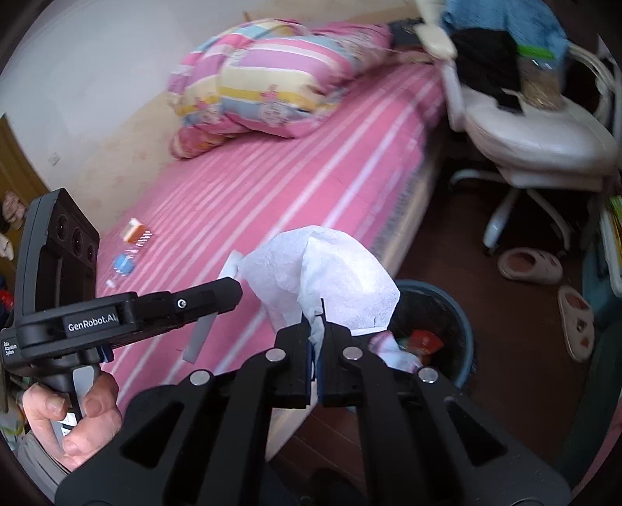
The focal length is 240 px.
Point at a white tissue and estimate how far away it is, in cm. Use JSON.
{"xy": [305, 266], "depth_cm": 12.8}
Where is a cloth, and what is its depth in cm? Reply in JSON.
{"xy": [271, 76], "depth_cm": 49.0}
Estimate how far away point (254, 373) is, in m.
0.071
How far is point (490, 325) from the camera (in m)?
0.523
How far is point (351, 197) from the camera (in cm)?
44.0
